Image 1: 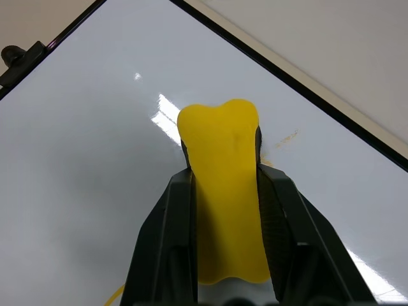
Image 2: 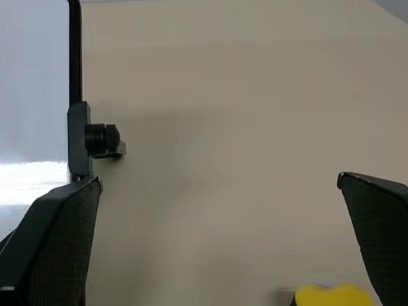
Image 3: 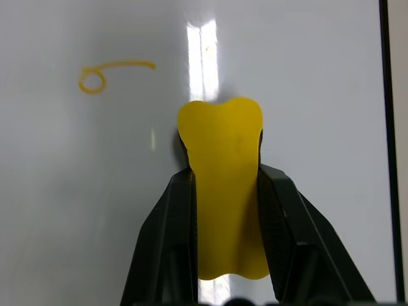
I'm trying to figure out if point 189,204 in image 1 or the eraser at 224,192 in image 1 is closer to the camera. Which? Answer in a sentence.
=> Comparing point 189,204 in image 1 with the eraser at 224,192 in image 1, the nearer to the camera is point 189,204 in image 1.
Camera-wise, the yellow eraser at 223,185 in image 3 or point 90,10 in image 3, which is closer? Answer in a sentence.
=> When the yellow eraser at 223,185 in image 3 and point 90,10 in image 3 are compared by distance to the camera, the closer is the yellow eraser at 223,185 in image 3.
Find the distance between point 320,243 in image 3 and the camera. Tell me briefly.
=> The scene depth at point 320,243 in image 3 is 6.2 centimetres.
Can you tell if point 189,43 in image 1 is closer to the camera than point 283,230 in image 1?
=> No.
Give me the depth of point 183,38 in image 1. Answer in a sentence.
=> Along the camera's viewing axis, point 183,38 in image 1 is 13.1 centimetres out.
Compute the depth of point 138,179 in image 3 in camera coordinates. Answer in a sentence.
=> The z-distance from the camera to point 138,179 in image 3 is 11.2 centimetres.
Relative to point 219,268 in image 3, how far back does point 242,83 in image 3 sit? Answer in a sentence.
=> Relative to the camera, point 242,83 in image 3 is deeper than point 219,268 in image 3 by 3.2 centimetres.
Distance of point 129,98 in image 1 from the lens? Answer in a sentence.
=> Seen from the camera, point 129,98 in image 1 lies at a depth of 12.9 centimetres.
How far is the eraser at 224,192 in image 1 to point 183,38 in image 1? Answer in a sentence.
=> The eraser at 224,192 in image 1 and point 183,38 in image 1 are 8.6 centimetres apart.
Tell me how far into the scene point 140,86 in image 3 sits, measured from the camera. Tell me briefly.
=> The scene depth at point 140,86 in image 3 is 11.6 centimetres.
